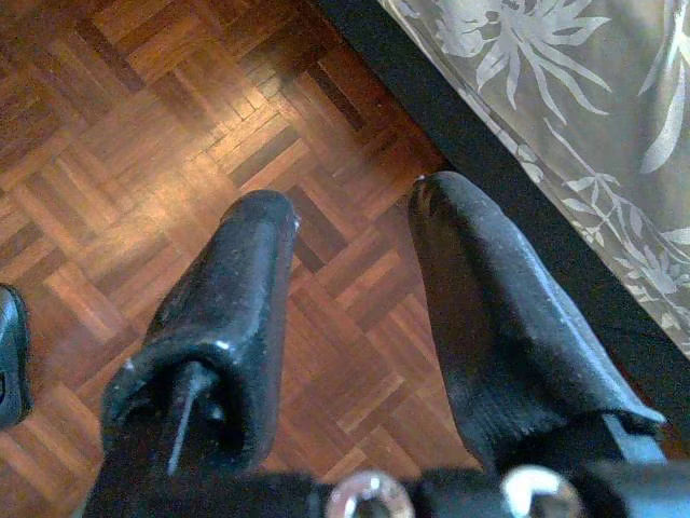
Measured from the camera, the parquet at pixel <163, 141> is 67.5 centimeters away.
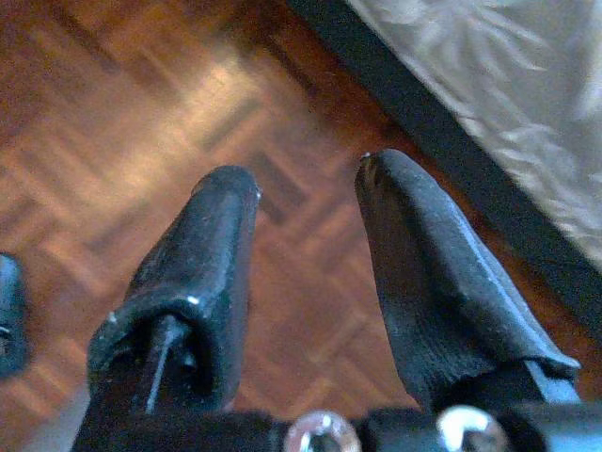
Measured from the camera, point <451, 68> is 47.3 centimeters away.
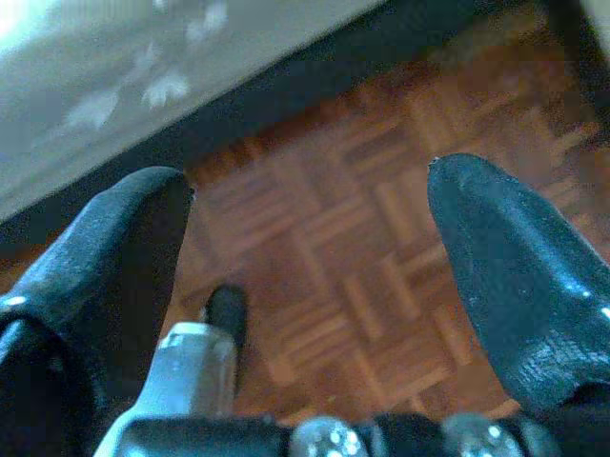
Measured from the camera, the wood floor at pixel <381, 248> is 63.8 centimeters away.
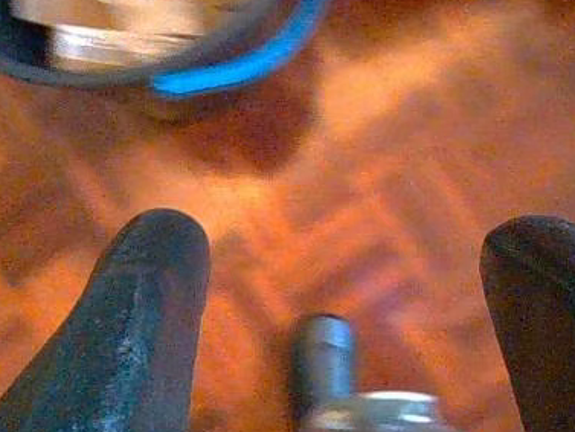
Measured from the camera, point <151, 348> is 6.7 centimeters away.
